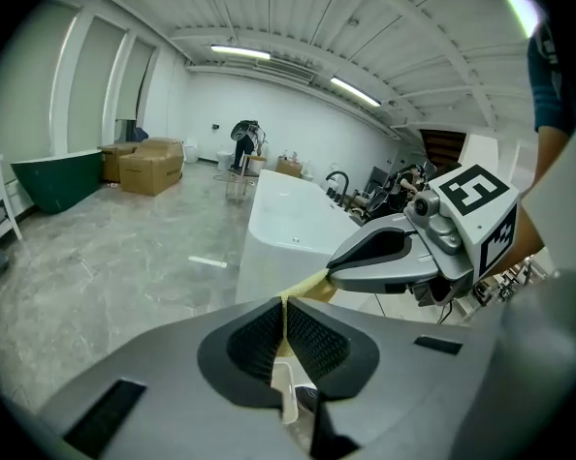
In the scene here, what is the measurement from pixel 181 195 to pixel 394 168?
251.46 inches

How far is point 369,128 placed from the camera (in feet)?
12.398

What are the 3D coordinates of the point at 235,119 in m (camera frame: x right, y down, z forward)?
(-1.434, -2.990, 3.247)

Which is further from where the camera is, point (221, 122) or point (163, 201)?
point (221, 122)

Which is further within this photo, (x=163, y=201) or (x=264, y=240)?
(x=163, y=201)

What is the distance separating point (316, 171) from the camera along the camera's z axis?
14.031 ft

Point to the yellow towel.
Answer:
[309, 287]

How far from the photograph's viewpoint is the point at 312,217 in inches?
60.82

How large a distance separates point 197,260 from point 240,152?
9.142 feet

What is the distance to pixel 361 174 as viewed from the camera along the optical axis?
4.497m

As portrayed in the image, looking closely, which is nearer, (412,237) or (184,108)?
(412,237)

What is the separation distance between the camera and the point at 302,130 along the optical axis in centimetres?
363.0

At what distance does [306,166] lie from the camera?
159.13 inches

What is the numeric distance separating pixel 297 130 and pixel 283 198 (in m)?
3.104

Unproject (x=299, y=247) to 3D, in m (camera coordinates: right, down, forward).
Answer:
(0.038, 0.060, 0.495)

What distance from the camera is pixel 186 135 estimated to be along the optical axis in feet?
10.457

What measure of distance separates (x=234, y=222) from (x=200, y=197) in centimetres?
76.4

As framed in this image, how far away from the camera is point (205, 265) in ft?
3.146
